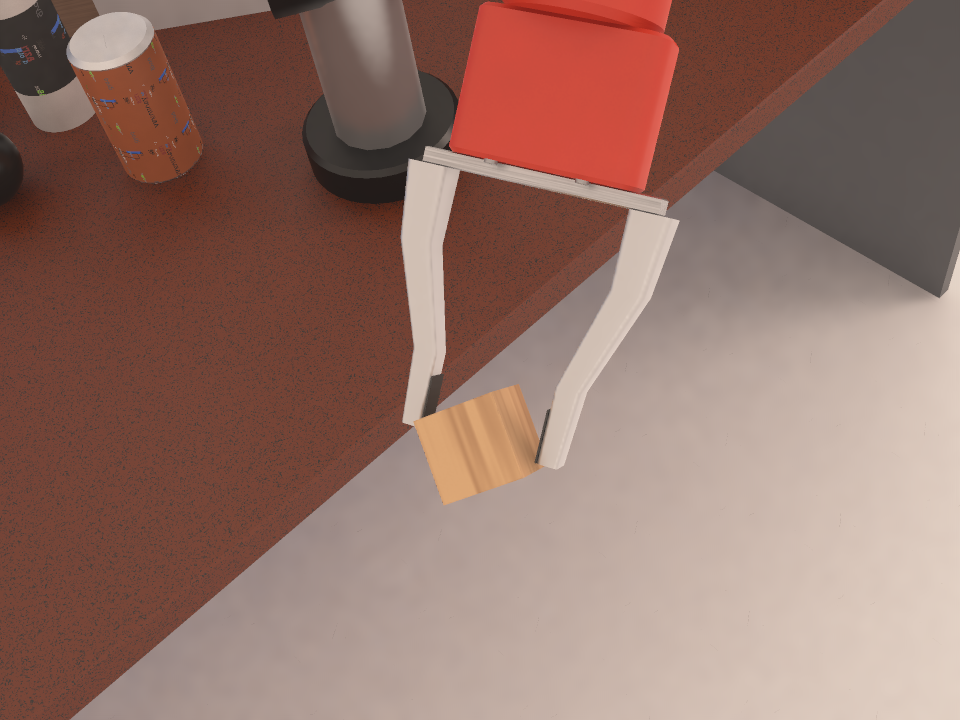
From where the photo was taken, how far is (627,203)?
1.311 feet

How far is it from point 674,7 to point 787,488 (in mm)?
634

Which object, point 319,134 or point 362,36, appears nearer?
point 362,36

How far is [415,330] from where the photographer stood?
0.429m

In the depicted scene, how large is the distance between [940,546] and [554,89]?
108.4 centimetres

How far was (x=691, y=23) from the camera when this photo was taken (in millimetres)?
967

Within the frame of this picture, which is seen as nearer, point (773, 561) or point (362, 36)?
point (362, 36)

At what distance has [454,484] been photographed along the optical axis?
0.417m

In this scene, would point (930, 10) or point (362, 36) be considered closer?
point (362, 36)

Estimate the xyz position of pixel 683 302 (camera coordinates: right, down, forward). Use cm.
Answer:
(27.4, -7.7, 156.8)

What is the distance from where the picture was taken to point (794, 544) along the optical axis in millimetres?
1338

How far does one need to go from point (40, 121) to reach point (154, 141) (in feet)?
0.499

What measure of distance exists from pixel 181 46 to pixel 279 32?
9.0 cm

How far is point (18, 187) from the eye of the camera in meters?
0.930

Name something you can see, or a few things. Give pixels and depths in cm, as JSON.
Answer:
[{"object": "can", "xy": [135, 96], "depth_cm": 86.3}]

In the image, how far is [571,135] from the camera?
15.59 inches

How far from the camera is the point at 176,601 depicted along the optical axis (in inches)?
28.07

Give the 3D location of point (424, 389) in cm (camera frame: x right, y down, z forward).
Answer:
(-2.0, 1.1, 43.0)
